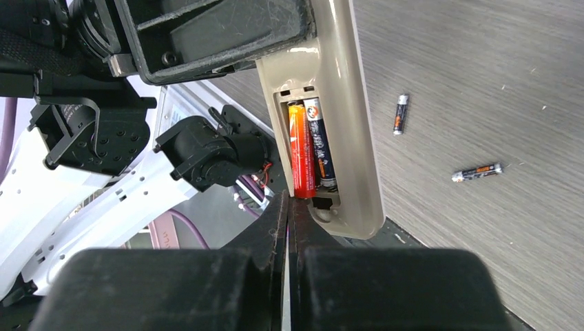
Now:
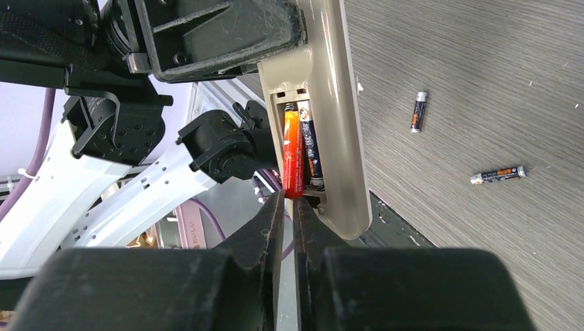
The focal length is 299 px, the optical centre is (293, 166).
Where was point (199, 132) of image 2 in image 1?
[179, 139]
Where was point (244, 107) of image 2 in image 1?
[220, 112]
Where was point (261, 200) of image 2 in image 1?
[241, 206]
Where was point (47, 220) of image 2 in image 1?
[14, 244]
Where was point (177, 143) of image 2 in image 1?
[155, 151]
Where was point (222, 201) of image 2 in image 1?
[199, 210]
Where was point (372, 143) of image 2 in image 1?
hidden
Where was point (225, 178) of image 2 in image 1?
[207, 186]
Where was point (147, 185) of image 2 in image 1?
[123, 197]
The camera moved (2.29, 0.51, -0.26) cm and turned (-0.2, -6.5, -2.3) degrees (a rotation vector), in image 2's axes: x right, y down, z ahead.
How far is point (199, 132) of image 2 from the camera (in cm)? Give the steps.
Match in image 1: (179, 139)
Lens distortion: small
Without the rotation = (179, 139) rotated by (0.2, 6.5, 2.3) degrees = (217, 135)
Shift in x = 217 - 199 = 18 px
Pixels from centre = 217 - 293 = -76 px
Depth = (focal length * move right - pixels from centre * move ahead) / shift = (299 * 2.29 - (-76) * (-0.26)) / 18 = (684.71 - 19.76) / 18 = 664.95 / 18 = 36.9 cm
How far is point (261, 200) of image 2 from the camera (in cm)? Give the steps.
Match in image 1: (241, 206)
Lens distortion: small
Without the rotation = (241, 206) rotated by (0.2, 6.5, 2.3) degrees = (274, 203)
Shift in x = 274 - 261 = 13 px
Pixels from centre = 274 - 293 = -19 px
Depth = (focal length * move right - pixels from centre * move ahead) / shift = (299 * 2.29 - (-19) * (-0.26)) / 13 = (684.71 - 4.94) / 13 = 679.77 / 13 = 52.3 cm
